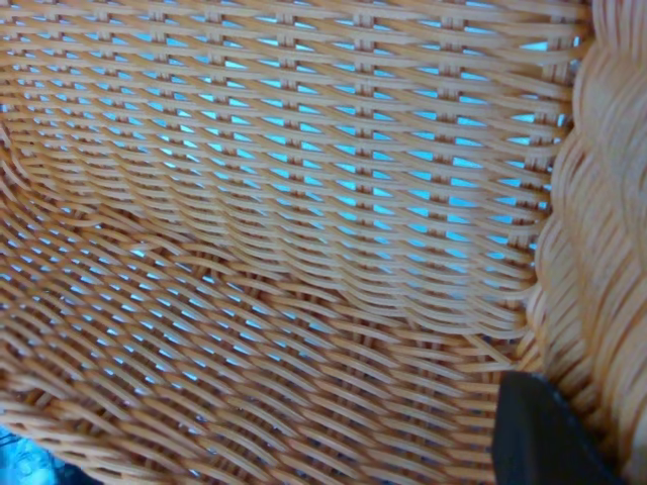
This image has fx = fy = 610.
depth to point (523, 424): 102 mm
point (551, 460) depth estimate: 92 mm
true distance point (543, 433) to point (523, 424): 4 mm
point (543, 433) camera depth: 99 mm
